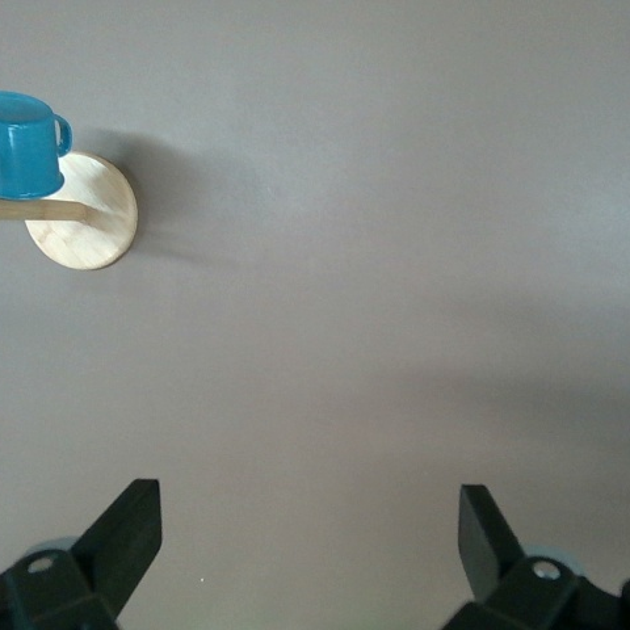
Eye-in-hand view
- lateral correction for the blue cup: left
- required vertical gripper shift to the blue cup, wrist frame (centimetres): up: 18.4
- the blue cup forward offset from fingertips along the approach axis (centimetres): 27.6
